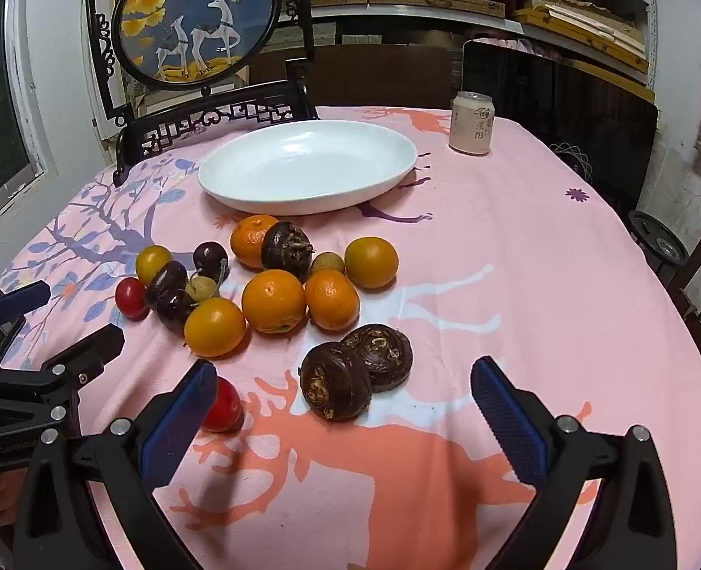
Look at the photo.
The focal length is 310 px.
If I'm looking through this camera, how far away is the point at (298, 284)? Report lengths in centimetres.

about 18.2 centimetres

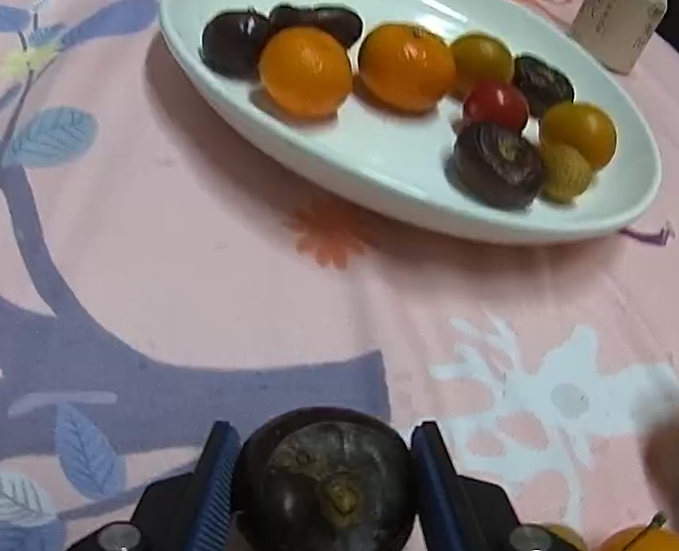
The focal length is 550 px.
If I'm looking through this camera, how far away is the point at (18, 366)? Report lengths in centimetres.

about 12.9 centimetres

